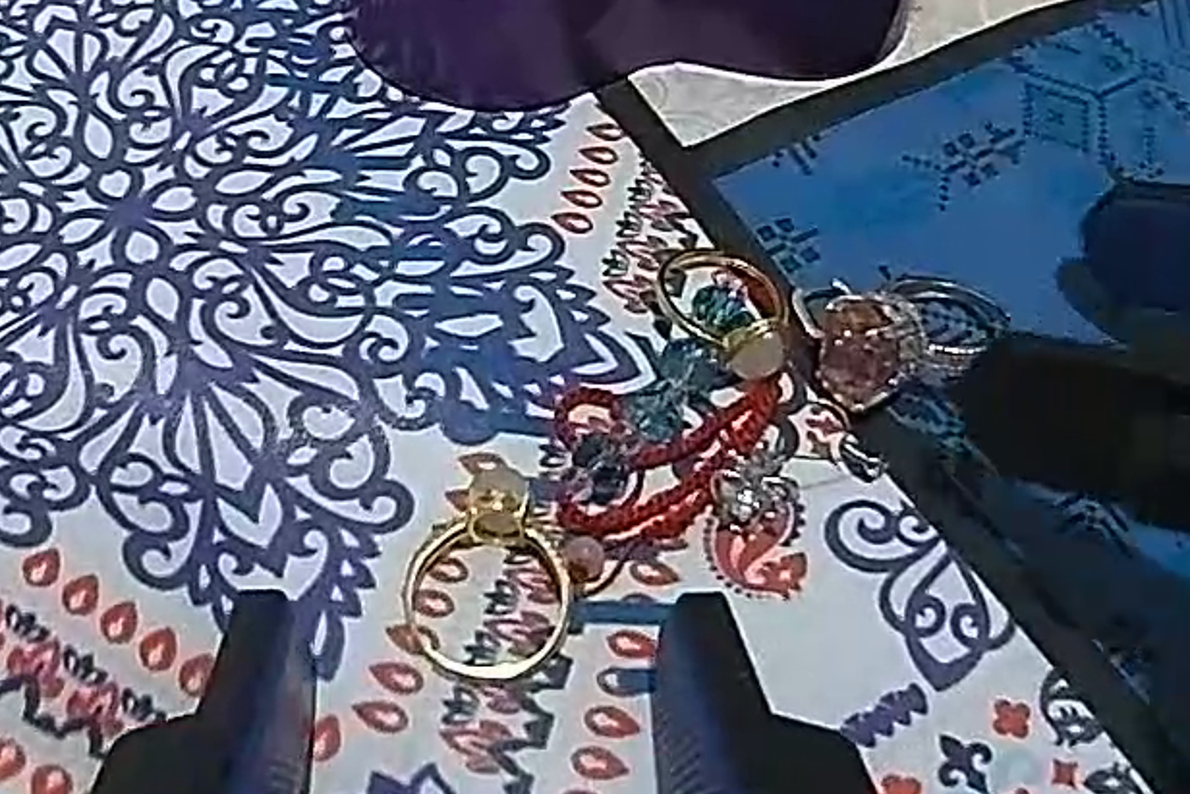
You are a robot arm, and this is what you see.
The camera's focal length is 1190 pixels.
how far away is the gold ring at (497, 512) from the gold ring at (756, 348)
4.4 cm
